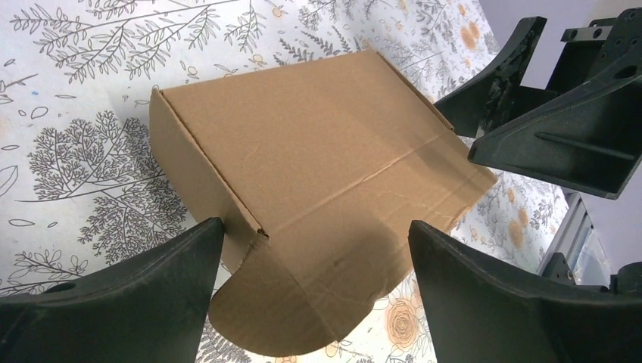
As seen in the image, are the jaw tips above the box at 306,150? No.
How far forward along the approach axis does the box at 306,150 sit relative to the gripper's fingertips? Around 3.8 centimetres forward.
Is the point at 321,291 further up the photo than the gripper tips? No.
